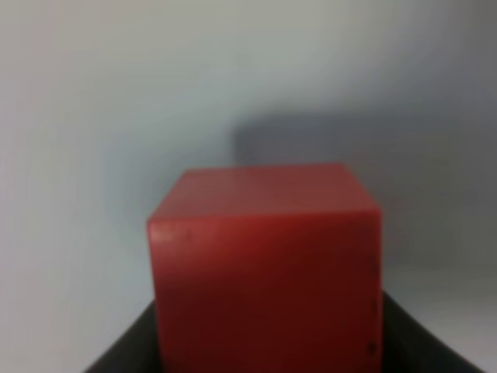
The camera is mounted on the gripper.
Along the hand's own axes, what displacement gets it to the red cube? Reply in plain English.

0.0 in to the right, 1.0 in up and 0.7 in back in the gripper frame.

